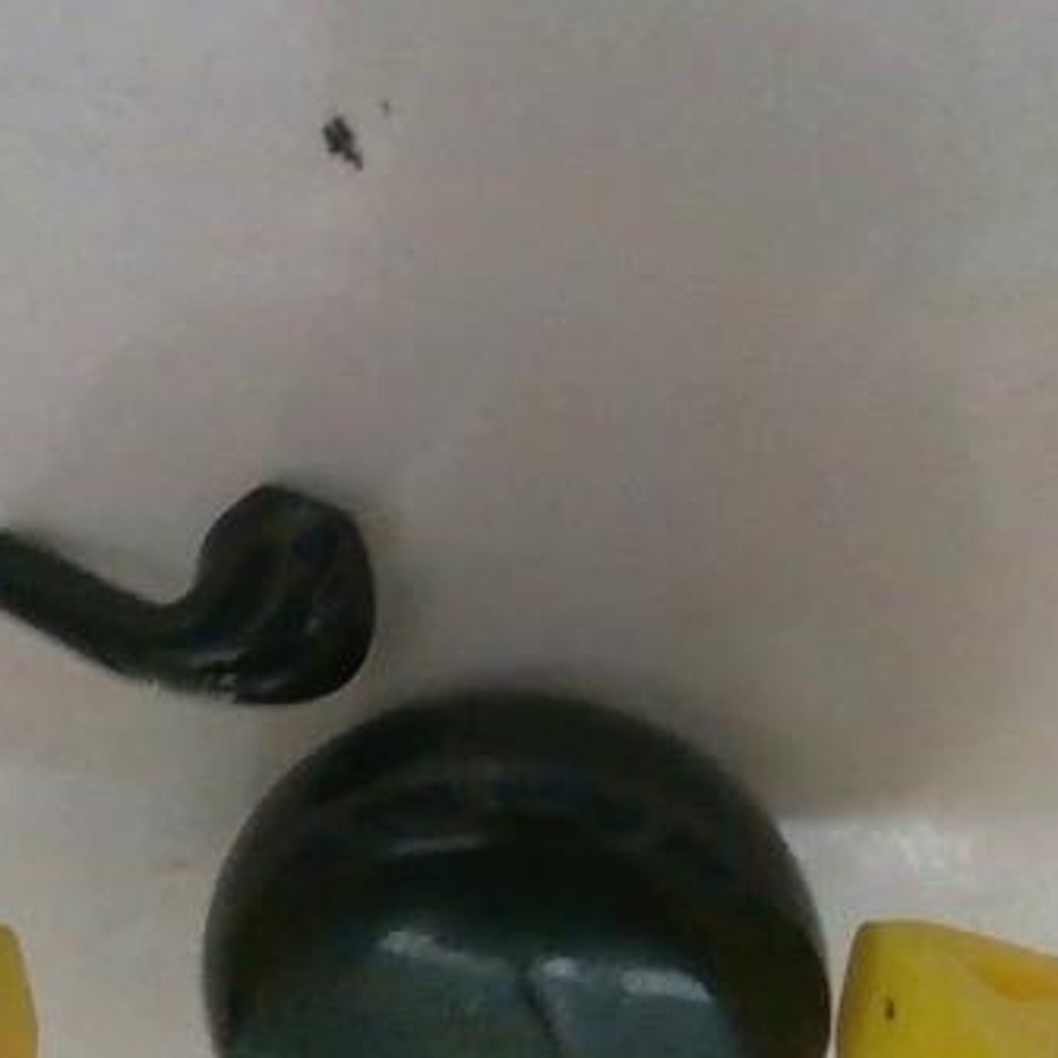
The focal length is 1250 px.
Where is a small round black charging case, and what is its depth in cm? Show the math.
Position in the image: (510, 986)
Edge pixels: (206, 975), (825, 975)
Apparent size = 825 - 206 = 619 px
Real size ≈ 4.6 cm
Distance = focal length * real size / apparent size = 1250 * 4.6 / 619 = 9.3 cm
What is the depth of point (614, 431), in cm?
9.4
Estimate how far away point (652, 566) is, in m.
0.098
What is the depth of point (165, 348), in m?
0.094
